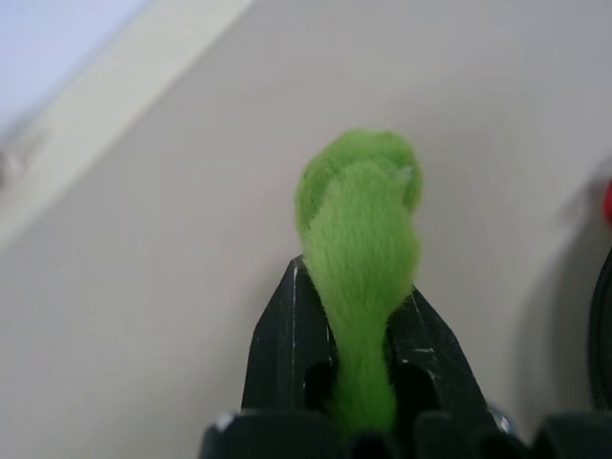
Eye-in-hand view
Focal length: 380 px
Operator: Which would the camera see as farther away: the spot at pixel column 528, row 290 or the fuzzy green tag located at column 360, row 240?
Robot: the spot at pixel column 528, row 290
